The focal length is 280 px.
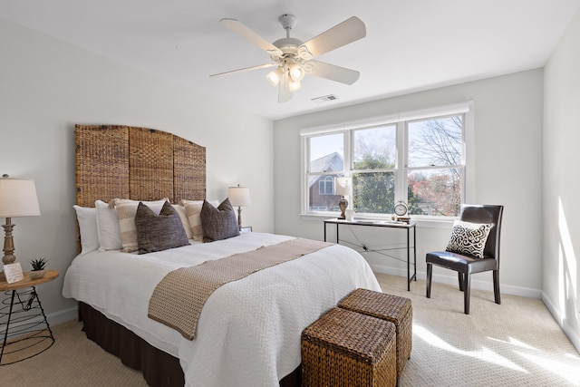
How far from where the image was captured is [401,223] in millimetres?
3676

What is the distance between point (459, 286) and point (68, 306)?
421 centimetres

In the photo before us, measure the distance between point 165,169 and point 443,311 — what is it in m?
3.42

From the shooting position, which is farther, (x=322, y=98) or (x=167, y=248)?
(x=322, y=98)

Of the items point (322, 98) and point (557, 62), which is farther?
point (322, 98)

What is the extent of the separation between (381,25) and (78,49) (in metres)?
2.80

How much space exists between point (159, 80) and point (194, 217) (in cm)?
174

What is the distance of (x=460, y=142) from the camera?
12.0 feet

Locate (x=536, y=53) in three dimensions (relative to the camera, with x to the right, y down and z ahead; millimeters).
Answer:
(2432, -1374, 2799)

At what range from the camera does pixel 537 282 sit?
10.5ft

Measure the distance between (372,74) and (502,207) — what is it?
201 centimetres

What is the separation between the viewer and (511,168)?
3281mm

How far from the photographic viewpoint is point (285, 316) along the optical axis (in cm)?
153

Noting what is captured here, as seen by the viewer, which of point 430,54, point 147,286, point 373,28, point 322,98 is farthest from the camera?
point 322,98

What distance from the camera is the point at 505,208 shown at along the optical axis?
3.34 m

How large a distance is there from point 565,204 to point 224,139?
3.95 m

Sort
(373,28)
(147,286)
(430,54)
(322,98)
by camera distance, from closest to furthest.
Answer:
(147,286), (373,28), (430,54), (322,98)

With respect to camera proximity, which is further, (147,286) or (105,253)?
(105,253)

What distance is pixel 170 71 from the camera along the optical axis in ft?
10.5

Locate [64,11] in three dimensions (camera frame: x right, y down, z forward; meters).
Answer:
(-1.72, -1.39, 2.17)

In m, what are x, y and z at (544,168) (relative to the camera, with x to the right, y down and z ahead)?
(2.75, -0.27, 3.08)

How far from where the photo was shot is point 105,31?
243 centimetres

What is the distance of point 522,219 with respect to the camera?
3252 mm
